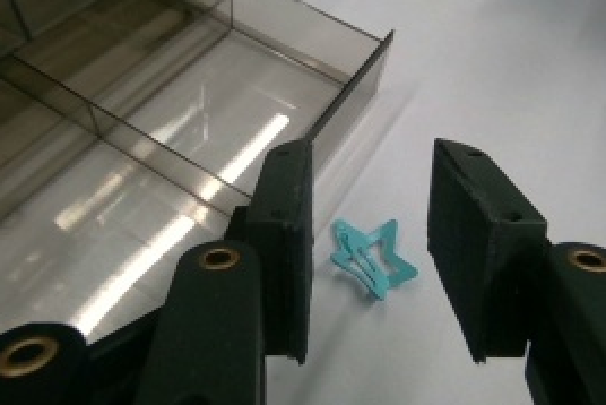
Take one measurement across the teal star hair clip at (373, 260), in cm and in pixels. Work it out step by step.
Actual span: about 2.1 cm
Opposite edges: (331, 260), (403, 260)
Apparent span = 403 - 331 = 72 px
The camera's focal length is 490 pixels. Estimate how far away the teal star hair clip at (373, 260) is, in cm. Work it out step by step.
Depth = focal length * actual span / apparent span = 490 * 2.1 / 72 = 14.3 cm
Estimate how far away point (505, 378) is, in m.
0.131
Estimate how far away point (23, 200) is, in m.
0.145
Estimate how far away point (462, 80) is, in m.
0.206
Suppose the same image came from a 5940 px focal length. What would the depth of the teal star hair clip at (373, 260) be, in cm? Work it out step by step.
Depth = focal length * actual span / apparent span = 5940 * 2.1 / 72 = 173.2 cm
